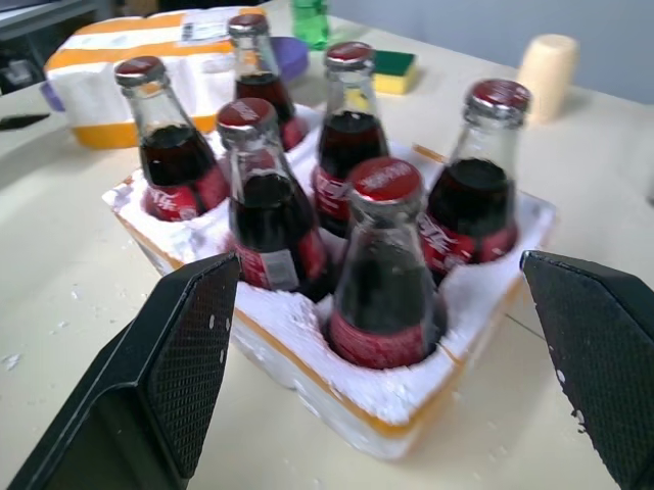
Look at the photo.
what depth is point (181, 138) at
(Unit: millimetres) 243 mm or so.
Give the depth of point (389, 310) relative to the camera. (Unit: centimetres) Approximately 16.9 cm.
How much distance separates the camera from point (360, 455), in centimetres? Roughly 25.3 cm from the viewpoint.
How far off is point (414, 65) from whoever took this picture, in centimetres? I'd say 56.9 cm.
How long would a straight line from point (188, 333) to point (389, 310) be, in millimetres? 112 mm or so.
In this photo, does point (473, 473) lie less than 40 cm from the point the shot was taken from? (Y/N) Y.
